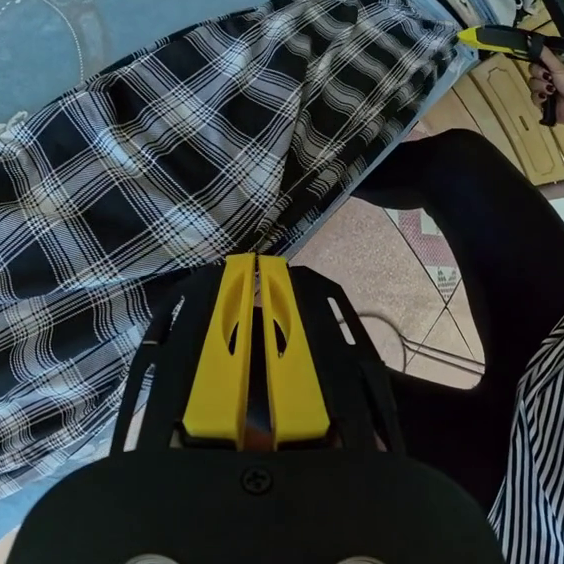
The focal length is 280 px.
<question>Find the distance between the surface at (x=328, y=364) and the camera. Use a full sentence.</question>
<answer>The surface at (x=328, y=364) appears at a camera distance of 0.079m.</answer>
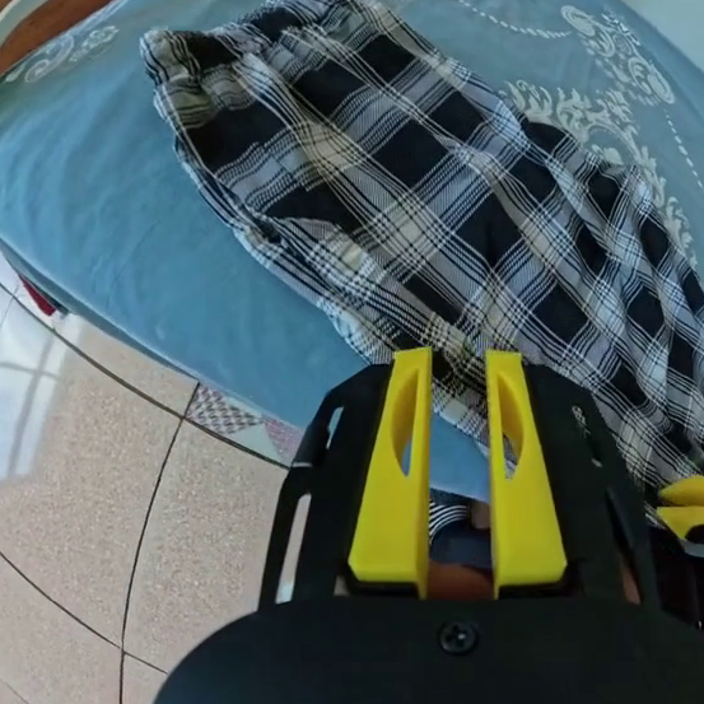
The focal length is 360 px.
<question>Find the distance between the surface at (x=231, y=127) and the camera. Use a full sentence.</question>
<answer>The surface at (x=231, y=127) appears at a camera distance of 0.206m.</answer>
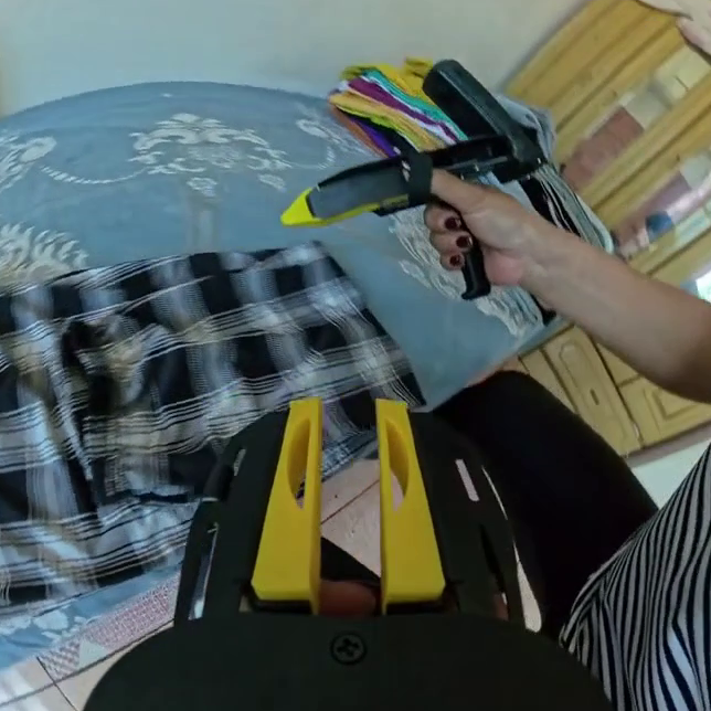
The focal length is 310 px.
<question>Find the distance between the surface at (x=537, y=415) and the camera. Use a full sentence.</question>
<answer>The surface at (x=537, y=415) appears at a camera distance of 0.394m.</answer>
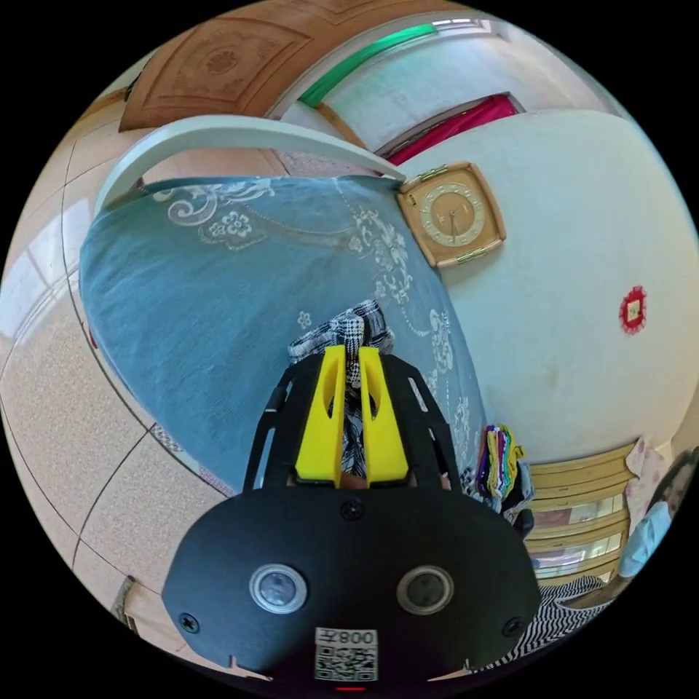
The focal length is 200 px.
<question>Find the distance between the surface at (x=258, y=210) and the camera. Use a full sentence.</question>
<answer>The surface at (x=258, y=210) appears at a camera distance of 0.235m.</answer>
